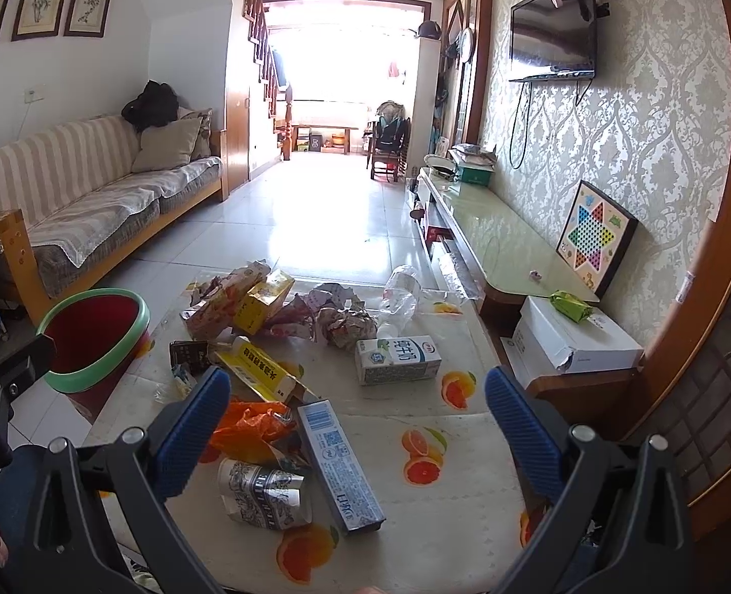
the depth at the crushed cup near (x=264, y=492) (cm)? Format: JSON
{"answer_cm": 22.7}
Quick check: how far is the crushed cup near (x=264, y=492) from the milk carton near (x=398, y=360) (cm)? Format: JSON
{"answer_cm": 23.7}
Ranking the counter near (x=461, y=494) and the milk carton near (x=398, y=360) by distance from the camera, which comes out farther? Format: JSON
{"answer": "milk carton"}
How far does the blue box near (x=340, y=464) lie from the point of view of this shot (cm)? Format: JSON
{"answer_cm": 26.3}
which is nearer, pixel (x=191, y=174) or pixel (x=357, y=161)
Format: JSON
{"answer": "pixel (x=191, y=174)"}
Which is nearer to us in this shot, pixel (x=169, y=61) or pixel (x=120, y=337)? Format: JSON
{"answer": "pixel (x=120, y=337)"}
Which is further off, pixel (x=261, y=192) or pixel (x=556, y=124)? Format: JSON
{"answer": "pixel (x=261, y=192)"}
